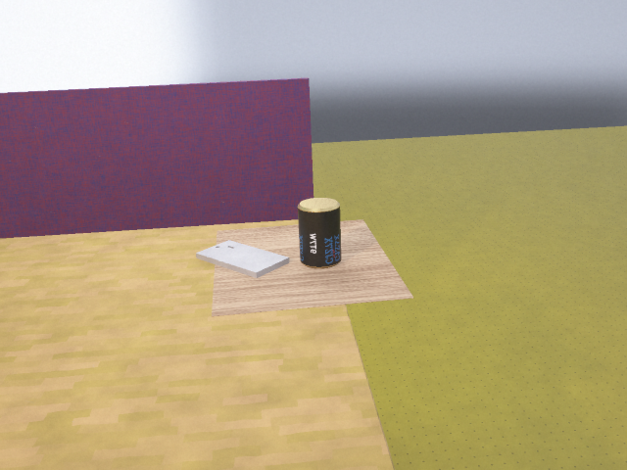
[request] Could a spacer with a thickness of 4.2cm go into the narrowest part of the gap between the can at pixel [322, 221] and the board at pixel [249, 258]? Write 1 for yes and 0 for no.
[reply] 0
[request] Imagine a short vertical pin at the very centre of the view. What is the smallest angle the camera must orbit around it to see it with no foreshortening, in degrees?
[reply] approx. 20 deg
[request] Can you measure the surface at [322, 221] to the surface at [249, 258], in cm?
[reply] approx. 15.8cm
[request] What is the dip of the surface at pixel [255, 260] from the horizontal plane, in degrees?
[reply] approx. 0 deg
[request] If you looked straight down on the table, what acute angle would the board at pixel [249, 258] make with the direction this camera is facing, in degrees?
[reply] approx. 49 deg
